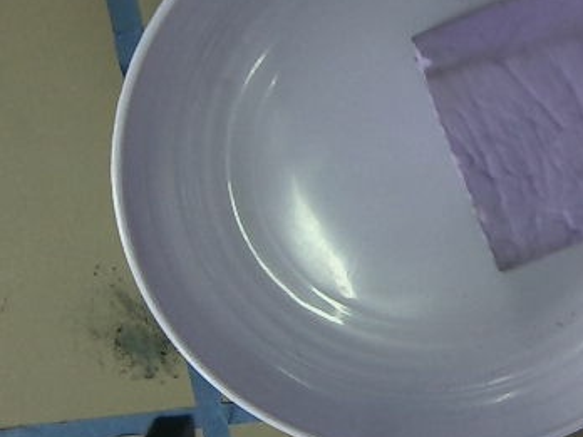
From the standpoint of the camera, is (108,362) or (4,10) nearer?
(4,10)

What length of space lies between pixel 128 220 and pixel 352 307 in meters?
0.095

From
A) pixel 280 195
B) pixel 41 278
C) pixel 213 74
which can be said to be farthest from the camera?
pixel 41 278

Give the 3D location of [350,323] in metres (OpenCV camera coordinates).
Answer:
(0.024, 0.042, 0.312)

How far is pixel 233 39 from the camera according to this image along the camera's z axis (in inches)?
10.50

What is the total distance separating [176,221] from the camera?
286mm

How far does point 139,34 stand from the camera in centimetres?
28.4

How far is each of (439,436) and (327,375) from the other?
49mm

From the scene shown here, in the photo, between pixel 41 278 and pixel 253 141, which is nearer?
pixel 253 141

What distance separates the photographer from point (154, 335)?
0.330 meters

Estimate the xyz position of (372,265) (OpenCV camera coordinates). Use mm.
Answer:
(32, 18, 306)

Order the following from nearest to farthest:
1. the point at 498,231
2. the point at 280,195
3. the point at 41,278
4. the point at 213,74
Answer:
the point at 498,231
the point at 213,74
the point at 280,195
the point at 41,278

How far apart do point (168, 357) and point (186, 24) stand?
0.145m

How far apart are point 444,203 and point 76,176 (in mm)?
142

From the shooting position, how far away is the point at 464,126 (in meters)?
0.223

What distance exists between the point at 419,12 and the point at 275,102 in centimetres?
6.2

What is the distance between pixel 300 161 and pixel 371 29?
0.185 feet

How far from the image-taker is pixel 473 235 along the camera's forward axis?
29.7 cm

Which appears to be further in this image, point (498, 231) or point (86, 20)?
point (86, 20)

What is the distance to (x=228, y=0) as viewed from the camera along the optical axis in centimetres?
25.6

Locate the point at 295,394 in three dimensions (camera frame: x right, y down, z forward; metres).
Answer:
(0.002, 0.065, 0.297)

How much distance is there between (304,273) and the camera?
1.010 feet

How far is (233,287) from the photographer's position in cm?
29.8
